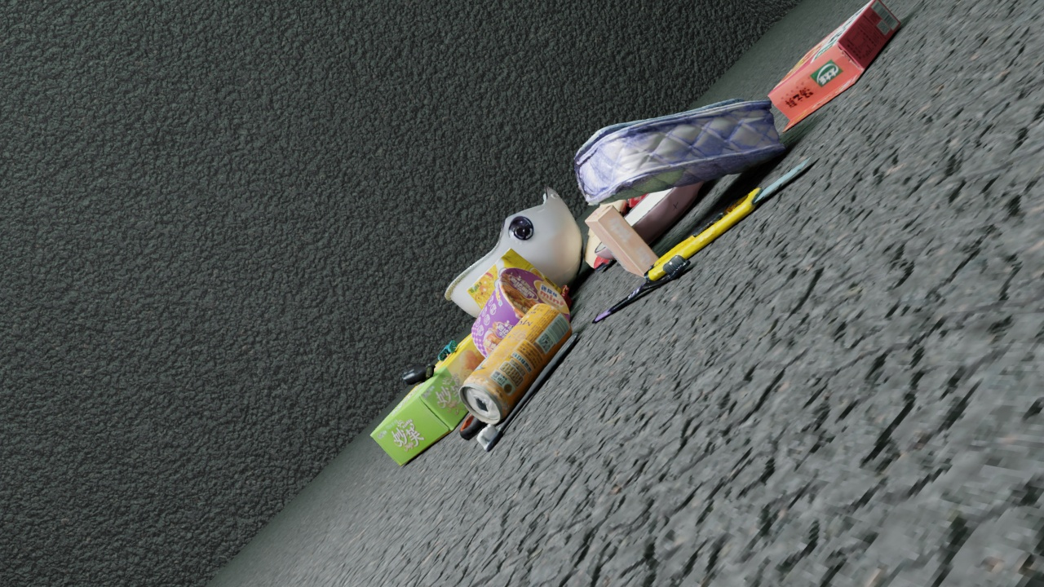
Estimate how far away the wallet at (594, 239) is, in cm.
118.8
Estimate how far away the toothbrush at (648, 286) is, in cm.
74.8
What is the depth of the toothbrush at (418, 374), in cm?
109.4
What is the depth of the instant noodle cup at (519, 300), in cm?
98.7
